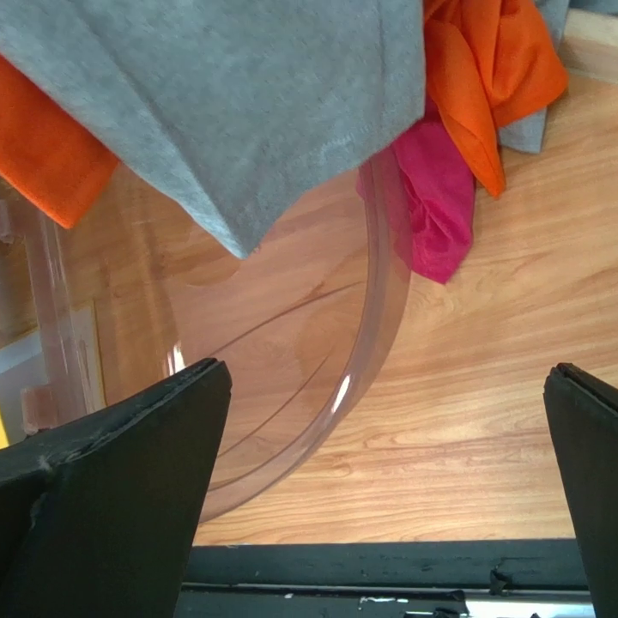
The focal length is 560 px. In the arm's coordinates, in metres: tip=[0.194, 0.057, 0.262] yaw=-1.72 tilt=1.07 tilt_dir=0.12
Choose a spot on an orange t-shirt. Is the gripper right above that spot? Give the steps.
Orange t-shirt: at (495, 71)
Going straight down, the gripper lands at: (549, 372)
Offset right in the picture: about -0.011 m
Offset up in the picture: about 0.181 m
Picture right, in the arm's axes = (cos(yaw), sin(yaw)) = (cos(-1.72), sin(-1.72)) = (-0.149, -0.989)
Picture up, in the arm's axes = (-sin(yaw), cos(yaw)) = (0.989, -0.149)
Move = offset right * picture right + offset up * picture up = -0.011 * (-0.149, -0.989) + 0.181 * (0.989, -0.149) = (0.181, -0.016) m
Goal = tip + move = (0.194, 0.057) + (0.181, -0.016) = (0.375, 0.041) m
Distance to move = sqrt(0.181^2 + (-0.016)^2) = 0.182 m
Lined up (within 0.02 m)? 0.182 >= 0.02, so no
